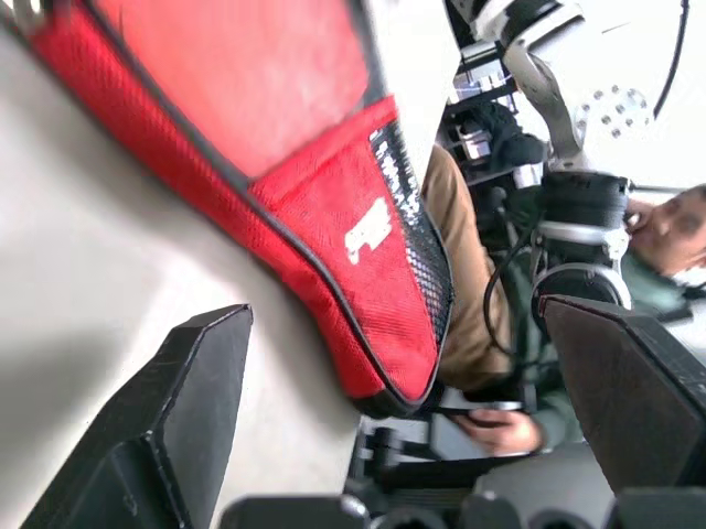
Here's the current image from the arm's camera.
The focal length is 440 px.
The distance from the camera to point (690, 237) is 36.4 inches.
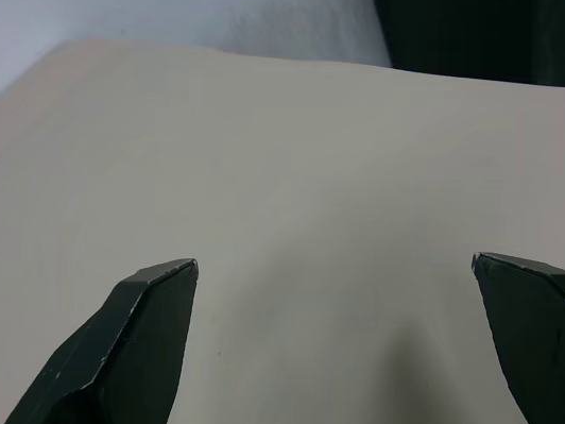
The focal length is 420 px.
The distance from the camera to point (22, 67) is 21.9 inches.
